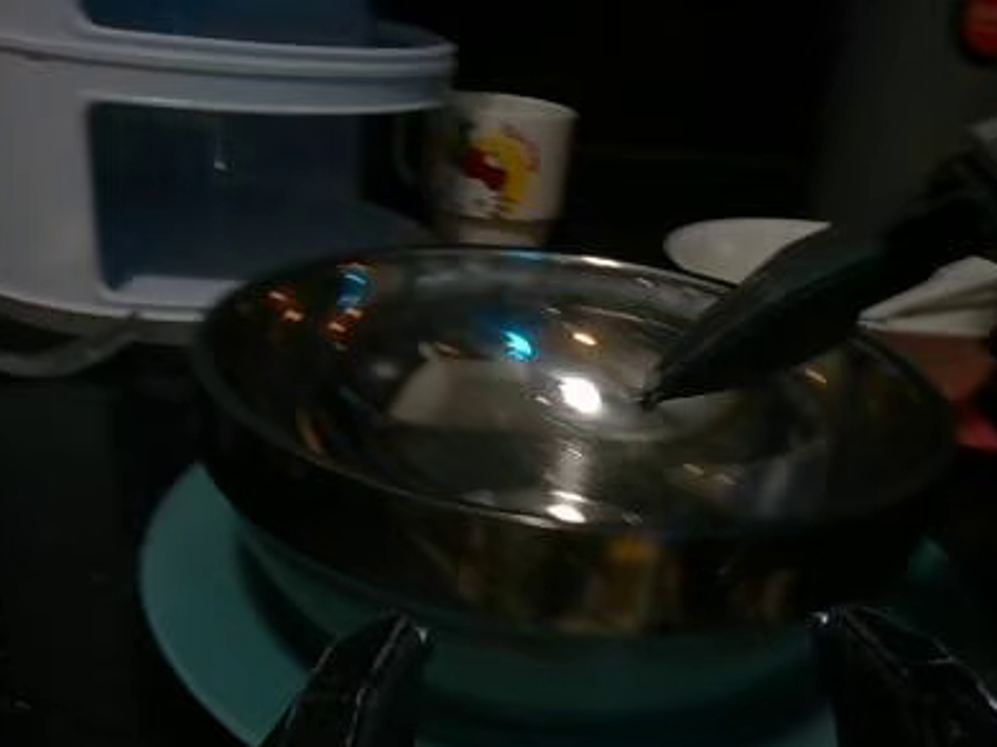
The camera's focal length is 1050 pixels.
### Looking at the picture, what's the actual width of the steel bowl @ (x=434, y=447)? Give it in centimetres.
13.0 cm

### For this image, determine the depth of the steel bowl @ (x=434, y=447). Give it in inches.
9.9 in

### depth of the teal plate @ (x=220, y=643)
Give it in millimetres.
229 mm

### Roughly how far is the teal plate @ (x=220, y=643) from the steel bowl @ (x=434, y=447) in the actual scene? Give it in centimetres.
6.6 cm

